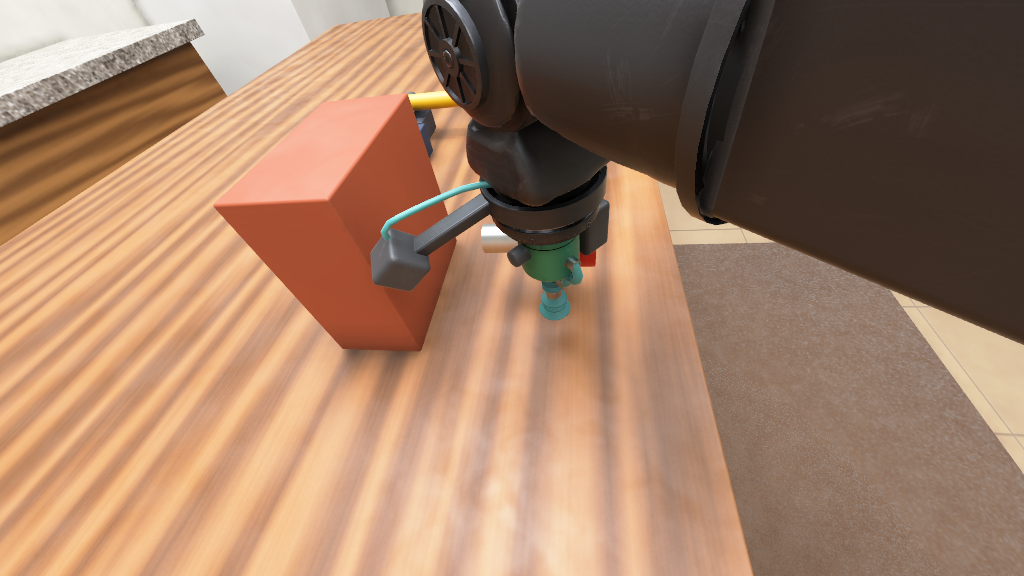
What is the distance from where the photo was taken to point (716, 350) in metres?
1.134

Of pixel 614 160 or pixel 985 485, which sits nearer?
pixel 614 160

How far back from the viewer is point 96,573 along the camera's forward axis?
246 millimetres

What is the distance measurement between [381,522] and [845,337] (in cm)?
139.4

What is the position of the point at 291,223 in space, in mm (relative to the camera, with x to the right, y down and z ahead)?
(-136, -40, 225)

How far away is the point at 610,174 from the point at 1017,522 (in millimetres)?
1192

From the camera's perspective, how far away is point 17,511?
0.283 meters

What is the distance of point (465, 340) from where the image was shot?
33.1 cm

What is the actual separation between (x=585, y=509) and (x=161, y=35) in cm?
182.5

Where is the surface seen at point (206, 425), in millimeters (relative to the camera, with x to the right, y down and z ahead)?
(-260, 117, 310)

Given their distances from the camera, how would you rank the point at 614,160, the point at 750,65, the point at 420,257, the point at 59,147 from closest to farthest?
1. the point at 750,65
2. the point at 614,160
3. the point at 420,257
4. the point at 59,147

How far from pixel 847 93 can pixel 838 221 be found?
24 millimetres

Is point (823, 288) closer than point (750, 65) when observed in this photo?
No

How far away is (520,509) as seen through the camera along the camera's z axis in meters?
0.236

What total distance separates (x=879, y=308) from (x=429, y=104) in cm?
145.7

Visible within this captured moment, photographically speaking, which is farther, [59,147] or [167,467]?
[59,147]

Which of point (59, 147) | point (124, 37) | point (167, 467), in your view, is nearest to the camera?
point (167, 467)

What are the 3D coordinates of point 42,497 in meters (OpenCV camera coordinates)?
(-0.371, 0.166, 0.288)

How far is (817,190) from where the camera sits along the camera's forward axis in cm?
7.2

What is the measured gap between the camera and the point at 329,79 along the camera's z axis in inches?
36.29

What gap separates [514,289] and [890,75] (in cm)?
31.4

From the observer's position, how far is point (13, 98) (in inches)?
34.90

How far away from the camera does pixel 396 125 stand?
28.5cm
